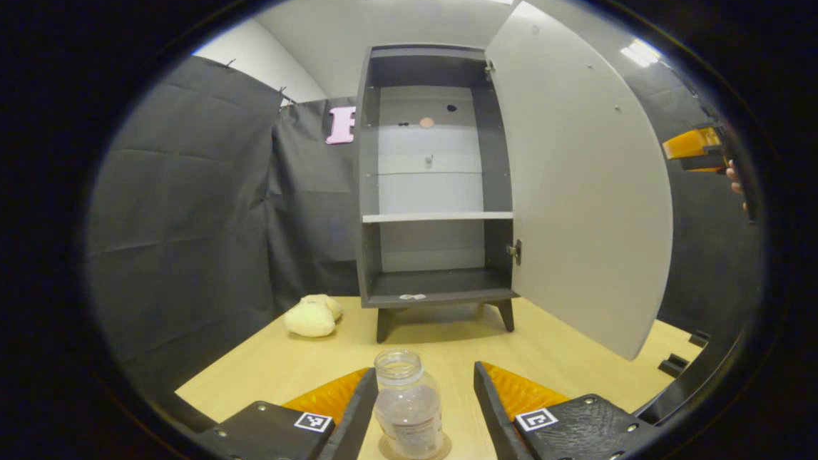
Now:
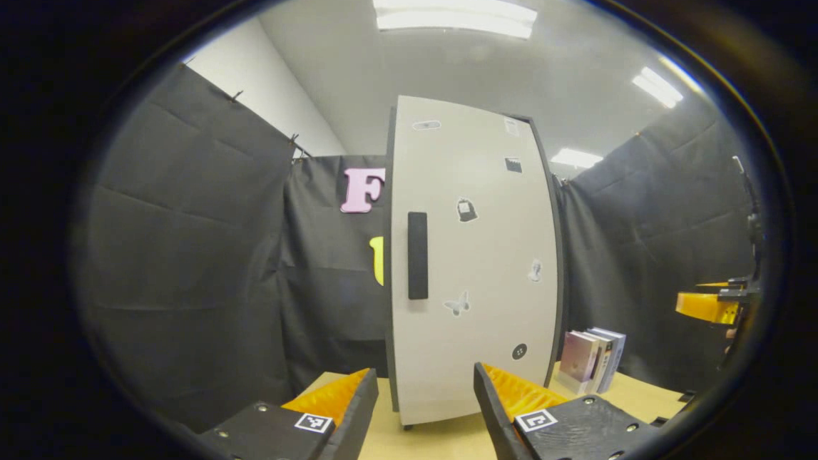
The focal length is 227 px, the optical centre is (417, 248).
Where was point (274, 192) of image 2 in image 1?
[262, 131]
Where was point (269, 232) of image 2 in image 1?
[257, 166]
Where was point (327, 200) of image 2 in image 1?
[313, 135]
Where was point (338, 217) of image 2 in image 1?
[323, 148]
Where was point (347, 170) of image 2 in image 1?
[332, 110]
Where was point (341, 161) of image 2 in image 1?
[326, 103]
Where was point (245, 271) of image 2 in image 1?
[234, 201]
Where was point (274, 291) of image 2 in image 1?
[261, 218]
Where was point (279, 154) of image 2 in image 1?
[268, 104]
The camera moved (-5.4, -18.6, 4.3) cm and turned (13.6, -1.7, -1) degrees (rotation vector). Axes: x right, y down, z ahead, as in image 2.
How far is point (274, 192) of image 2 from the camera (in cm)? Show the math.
Same point in image 1: (262, 131)
Lens distortion: too large to triangulate
Estimated depth ≈ 106.7 cm
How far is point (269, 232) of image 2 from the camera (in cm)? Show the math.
Same point in image 1: (257, 166)
Lens distortion: too large to triangulate
Estimated depth ≈ 101.5 cm
